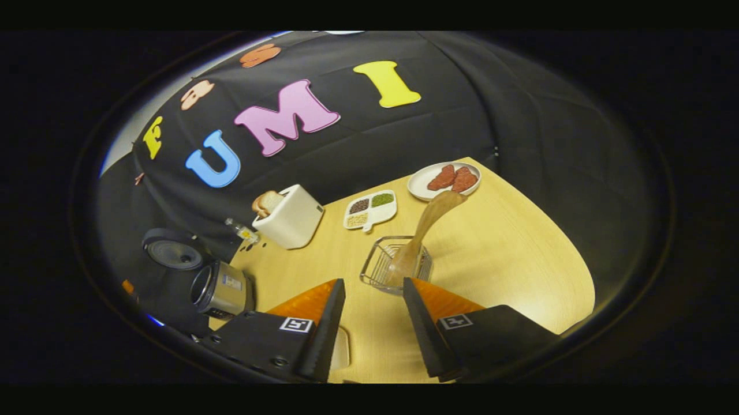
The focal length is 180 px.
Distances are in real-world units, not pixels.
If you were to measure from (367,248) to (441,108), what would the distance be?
24.60 inches

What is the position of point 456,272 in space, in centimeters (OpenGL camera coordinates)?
(14.2, -9.4, -24.6)

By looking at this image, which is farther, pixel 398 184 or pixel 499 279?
pixel 398 184

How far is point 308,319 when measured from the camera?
80 millimetres

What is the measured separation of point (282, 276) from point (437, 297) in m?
0.463

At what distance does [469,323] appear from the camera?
61mm

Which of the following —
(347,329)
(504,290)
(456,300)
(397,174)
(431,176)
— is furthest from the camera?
(397,174)

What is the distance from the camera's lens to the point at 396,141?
0.580m

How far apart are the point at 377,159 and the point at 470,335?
2.189ft

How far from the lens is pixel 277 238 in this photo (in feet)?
1.503

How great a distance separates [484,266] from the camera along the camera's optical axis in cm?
22.8

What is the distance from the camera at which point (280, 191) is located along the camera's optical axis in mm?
705

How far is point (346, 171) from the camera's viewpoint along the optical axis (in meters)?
0.660

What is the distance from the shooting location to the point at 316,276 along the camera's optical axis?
0.377 m

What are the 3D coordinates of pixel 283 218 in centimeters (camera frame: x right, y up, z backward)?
(-23.5, 1.0, -43.3)

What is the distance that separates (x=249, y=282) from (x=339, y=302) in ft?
1.733

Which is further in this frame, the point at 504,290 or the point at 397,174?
the point at 397,174
